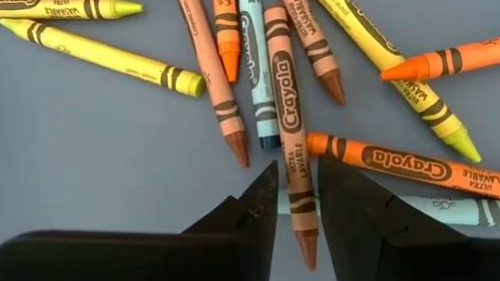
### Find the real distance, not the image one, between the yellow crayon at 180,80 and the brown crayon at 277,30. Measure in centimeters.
4.0

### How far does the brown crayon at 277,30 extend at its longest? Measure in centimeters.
9.1

